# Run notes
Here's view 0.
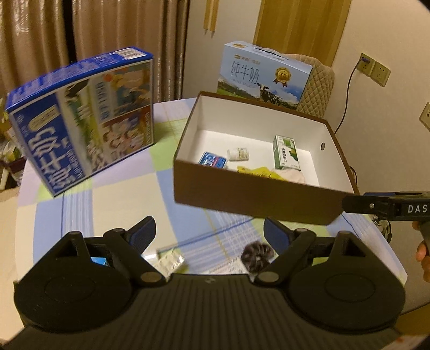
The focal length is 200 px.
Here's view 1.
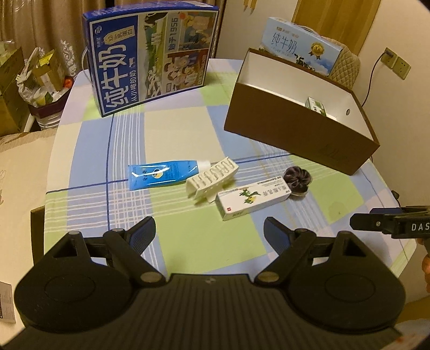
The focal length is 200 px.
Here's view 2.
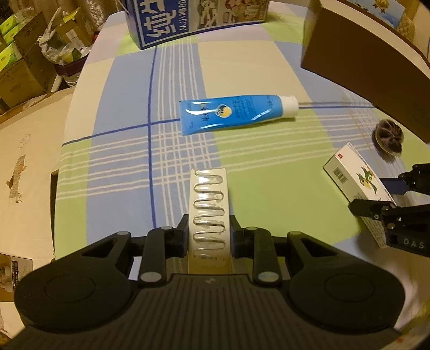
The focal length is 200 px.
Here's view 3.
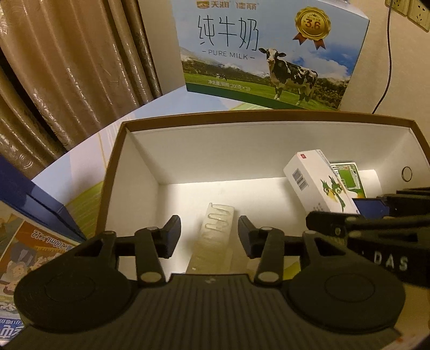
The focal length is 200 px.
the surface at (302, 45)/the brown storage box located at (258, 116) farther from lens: the surface at (302, 45)
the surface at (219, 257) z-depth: 17 cm
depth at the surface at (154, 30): 76 cm
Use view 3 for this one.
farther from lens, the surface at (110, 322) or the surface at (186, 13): the surface at (186, 13)
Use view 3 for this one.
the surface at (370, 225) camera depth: 9 cm
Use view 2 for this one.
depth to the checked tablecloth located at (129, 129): 22 cm
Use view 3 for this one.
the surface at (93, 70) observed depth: 95 cm
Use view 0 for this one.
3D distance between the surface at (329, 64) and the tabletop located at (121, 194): 106 cm
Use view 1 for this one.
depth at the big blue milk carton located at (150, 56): 35 cm
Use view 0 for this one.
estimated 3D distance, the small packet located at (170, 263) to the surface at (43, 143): 29 cm
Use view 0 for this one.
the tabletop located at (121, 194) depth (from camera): 38 cm
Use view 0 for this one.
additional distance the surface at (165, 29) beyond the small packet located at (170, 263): 81 cm
